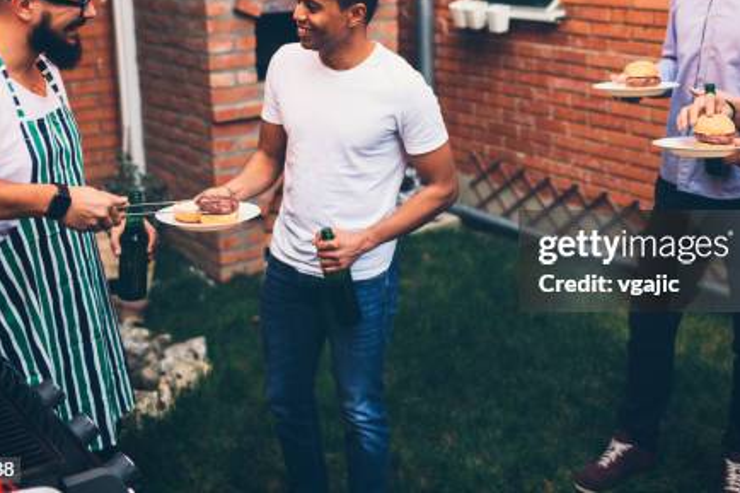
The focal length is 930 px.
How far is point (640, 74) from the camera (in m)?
3.76
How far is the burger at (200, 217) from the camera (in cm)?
311.9
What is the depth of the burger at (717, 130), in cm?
302.3
